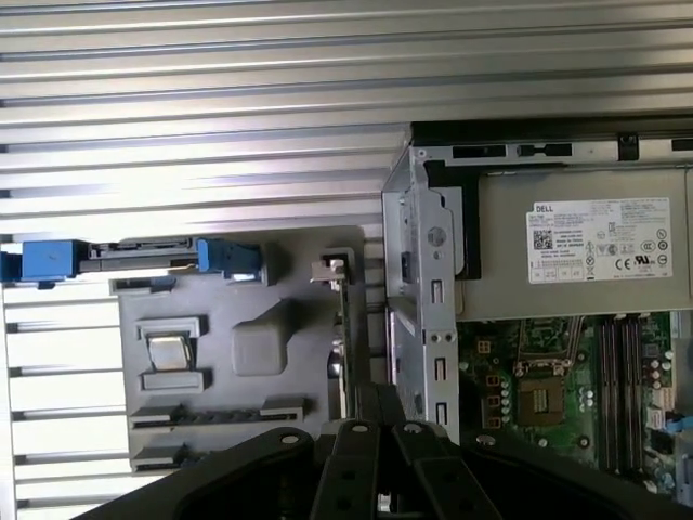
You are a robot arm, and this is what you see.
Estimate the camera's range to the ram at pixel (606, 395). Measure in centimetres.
Around 36.4 cm.
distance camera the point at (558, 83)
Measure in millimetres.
Around 376 mm.
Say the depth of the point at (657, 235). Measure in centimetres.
Around 22.5 cm.
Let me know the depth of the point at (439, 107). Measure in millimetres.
Around 376 mm.
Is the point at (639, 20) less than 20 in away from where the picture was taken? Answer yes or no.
Yes.
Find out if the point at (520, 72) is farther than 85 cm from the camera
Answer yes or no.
No.
